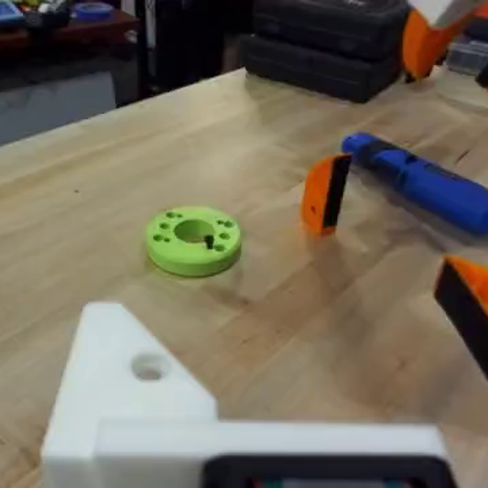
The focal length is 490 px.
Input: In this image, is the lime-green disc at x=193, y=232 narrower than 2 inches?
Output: No.
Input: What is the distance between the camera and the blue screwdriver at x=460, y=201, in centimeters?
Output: Around 49.1 centimeters.
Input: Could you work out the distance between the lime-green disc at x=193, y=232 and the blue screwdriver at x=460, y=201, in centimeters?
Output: Around 26.7 centimeters.
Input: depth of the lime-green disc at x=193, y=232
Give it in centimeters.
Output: Around 48.1 centimeters.
